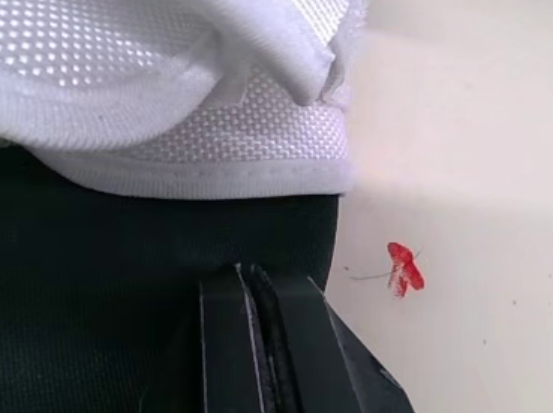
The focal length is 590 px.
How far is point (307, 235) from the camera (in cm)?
11.5
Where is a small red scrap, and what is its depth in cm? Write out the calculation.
Position in the image: (405, 276)
Edge pixels: (404, 245), (406, 290)
Span in pixels = √((406 − 404)² + (290 − 245)²) = 45 px
Physical span ≈ 1.1 cm
Depth = focal length × physical span / span in pixels = 590 × 1.1 / 45 = 14.4 cm
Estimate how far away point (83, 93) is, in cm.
7.0
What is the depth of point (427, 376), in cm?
13.1
